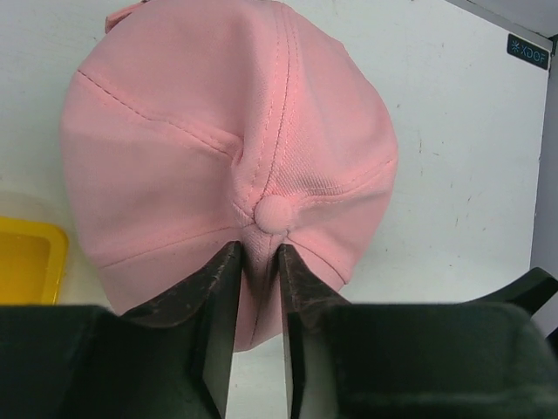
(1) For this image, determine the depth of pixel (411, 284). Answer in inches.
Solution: 19.8 inches
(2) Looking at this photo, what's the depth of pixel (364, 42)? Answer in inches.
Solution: 18.3 inches
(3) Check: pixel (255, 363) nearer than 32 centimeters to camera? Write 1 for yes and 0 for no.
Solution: 0
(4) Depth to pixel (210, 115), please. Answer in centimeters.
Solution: 14.8 centimeters
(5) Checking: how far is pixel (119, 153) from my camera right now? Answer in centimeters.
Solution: 15.3 centimeters
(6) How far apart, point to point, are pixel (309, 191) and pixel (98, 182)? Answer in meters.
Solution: 0.098 meters
